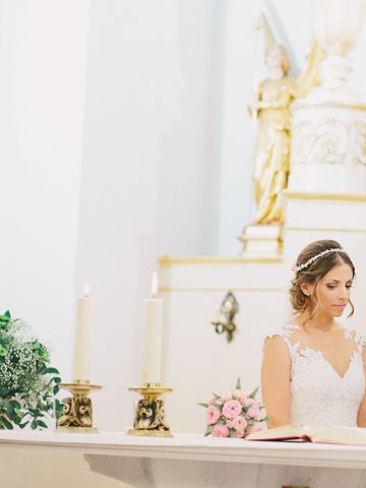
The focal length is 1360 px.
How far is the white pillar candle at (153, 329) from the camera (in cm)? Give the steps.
Endpoints: (155, 273), (151, 385)
Physical span: about 29.9 cm
Apparent span = sqrt((155 - 151)^2 + (385 - 273)^2) = 112 px
Depth = focal length * physical span / apparent span = 1360 * 29.9 / 112 = 363.1 cm
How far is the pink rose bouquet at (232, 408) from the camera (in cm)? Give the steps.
Endpoints: (199, 405), (262, 405)
Physical span: about 17.4 cm
Apparent span = 262 - 199 = 63 px
Depth = focal length * physical span / apparent span = 1360 * 17.4 / 63 = 375.6 cm
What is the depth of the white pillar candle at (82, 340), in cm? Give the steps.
Endpoints: (86, 283), (80, 383)
Physical span: about 27.2 cm
Apparent span = sqrt((86 - 80)^2 + (383 - 283)^2) = 100 px
Depth = focal length * physical span / apparent span = 1360 * 27.2 / 100 = 369.9 cm
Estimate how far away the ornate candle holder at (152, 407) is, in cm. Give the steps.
Endpoints: (150, 384), (150, 436)
Physical span: about 13.9 cm
Apparent span = 436 - 384 = 52 px
Depth = focal length * physical span / apparent span = 1360 * 13.9 / 52 = 363.5 cm
